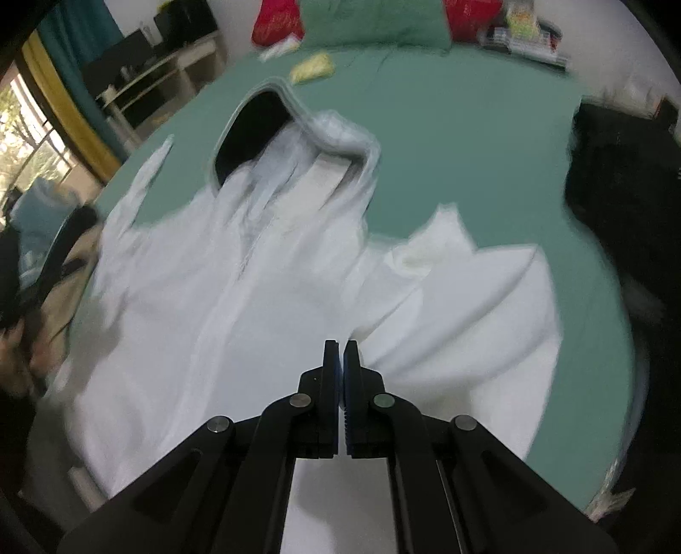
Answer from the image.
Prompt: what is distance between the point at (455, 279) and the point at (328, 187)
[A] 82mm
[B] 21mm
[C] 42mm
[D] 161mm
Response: [D]

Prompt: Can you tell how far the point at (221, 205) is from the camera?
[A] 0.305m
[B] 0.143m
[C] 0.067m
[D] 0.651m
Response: [A]

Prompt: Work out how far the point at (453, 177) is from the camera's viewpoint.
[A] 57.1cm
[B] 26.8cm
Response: [B]

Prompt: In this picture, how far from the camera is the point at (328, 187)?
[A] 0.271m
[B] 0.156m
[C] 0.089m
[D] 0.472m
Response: [A]

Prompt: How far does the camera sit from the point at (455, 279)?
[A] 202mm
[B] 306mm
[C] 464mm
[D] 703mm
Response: [A]

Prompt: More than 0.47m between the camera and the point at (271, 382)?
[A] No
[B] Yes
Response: [A]

